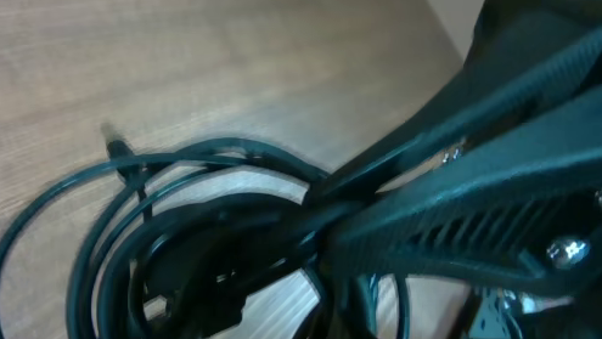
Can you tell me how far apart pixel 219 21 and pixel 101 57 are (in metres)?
0.145

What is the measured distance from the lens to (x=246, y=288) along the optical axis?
0.321 feet

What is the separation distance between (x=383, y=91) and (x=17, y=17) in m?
0.450

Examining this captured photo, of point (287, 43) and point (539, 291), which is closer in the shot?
point (539, 291)

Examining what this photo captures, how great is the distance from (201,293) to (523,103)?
0.297 feet

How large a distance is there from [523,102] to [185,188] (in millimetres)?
270

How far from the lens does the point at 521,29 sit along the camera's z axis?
0.336 feet

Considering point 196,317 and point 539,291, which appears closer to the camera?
point 196,317

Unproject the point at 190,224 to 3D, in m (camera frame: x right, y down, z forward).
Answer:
(-0.031, 0.016, 0.109)

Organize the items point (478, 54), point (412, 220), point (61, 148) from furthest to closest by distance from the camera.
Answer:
point (61, 148) → point (478, 54) → point (412, 220)

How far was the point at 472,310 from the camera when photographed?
0.497m

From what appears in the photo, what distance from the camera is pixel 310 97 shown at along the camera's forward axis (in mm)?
472

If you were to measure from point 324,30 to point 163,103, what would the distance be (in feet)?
0.937

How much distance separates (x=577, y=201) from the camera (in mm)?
94

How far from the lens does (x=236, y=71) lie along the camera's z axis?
1.337 feet

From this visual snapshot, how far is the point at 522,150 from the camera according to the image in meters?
0.081

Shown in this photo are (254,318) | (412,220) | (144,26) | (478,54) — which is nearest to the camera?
(412,220)

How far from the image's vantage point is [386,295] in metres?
0.428

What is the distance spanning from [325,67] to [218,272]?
0.446 metres

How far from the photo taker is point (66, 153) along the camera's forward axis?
0.267m

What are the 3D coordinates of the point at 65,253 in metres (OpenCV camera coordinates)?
(-0.154, 0.055, 0.243)

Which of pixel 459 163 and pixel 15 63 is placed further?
pixel 15 63

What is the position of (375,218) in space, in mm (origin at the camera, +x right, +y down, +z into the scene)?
(15, 10, 83)
